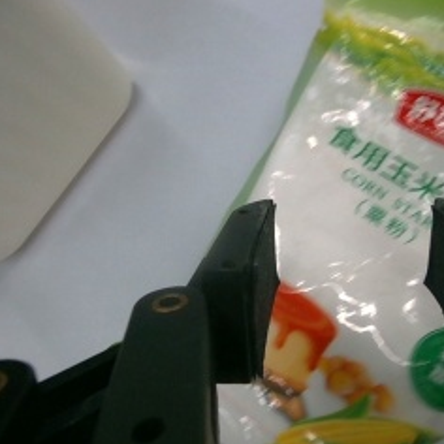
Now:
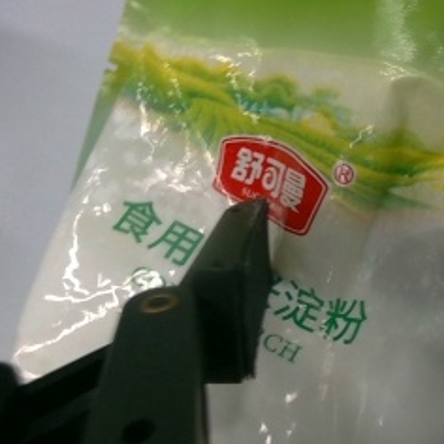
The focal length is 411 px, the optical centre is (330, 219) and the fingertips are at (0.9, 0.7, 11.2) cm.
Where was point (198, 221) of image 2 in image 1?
[384, 142]
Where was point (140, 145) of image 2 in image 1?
[347, 88]
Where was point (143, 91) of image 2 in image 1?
[347, 48]
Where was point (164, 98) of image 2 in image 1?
[359, 55]
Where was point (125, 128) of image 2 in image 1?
[337, 75]
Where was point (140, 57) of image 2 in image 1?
[344, 23]
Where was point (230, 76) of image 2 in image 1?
[416, 46]
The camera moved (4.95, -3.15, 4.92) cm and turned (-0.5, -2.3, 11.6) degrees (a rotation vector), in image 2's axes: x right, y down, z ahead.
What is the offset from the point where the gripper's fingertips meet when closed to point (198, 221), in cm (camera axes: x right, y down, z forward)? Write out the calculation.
Same point in image 1: (384, 142)
Lens distortion: small
Corrected for the turn = (384, 142) rotated by (0.5, 2.3, -11.6) degrees = (384, 127)
Disparity in x = 384 - 198 = 186 px
Pixels from centre = 384 - 330 = 54 px
Depth = (focal length · move right - pixels from centre · move ahead) / disparity = (411 · 4.95 - 54 · 4.92) / 186 = (2034.45 - 265.68) / 186 = 1768.77 / 186 = 9.5 cm
Right of the camera = (x - centre x) · depth / focal length = (198 - 330) · 9.5 / 411 = -3.1 cm
Down from the camera = (y - centre y) · depth / focal length = (221 - 219) · 9.5 / 411 = 0.0 cm
From the fingertips = (right, down, depth) - fingertips = (-3.1, 0.0, 9.5) - (0.9, 0.7, 11.2) = (-4.0, -0.7, -1.7) cm
Between the fingers? maybe
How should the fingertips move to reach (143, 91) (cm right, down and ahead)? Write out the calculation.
Same point in image 1: (347, 48)
Lens distortion: small
Corrected for the turn = (347, 48) rotated by (0.5, 2.3, -11.6) degrees = (328, 42)
Disparity in x = 328 - 143 = 185 px
Pixels from centre = 328 - 330 = -2 px
Depth = (focal length · move right - pixels from centre · move ahead) / disparity = (411 · 4.95 - (-2) · 4.92) / 185 = (2034.45 - (-9.84)) / 185 = 2044.29 / 185 = 11.1 cm
Right of the camera = (x - centre x) · depth / focal length = (143 - 330) · 11.1 / 411 = -5.1 cm
Down from the camera = (y - centre y) · depth / focal length = (91 - 219) · 11.1 / 411 = -3.5 cm
From the fingertips = (right, down, depth) - fingertips = (-5.1, -3.5, 11.1) - (0.9, 0.7, 11.2) = (-6.0, -4.2, -0.1) cm
Between the fingers? no
